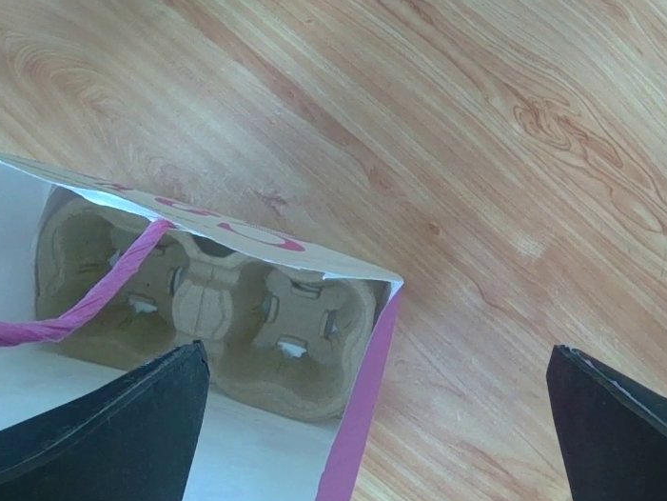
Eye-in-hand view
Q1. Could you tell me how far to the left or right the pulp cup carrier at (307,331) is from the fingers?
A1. 4.7 cm to the left

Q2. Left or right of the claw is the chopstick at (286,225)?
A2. I don't see a chopstick.

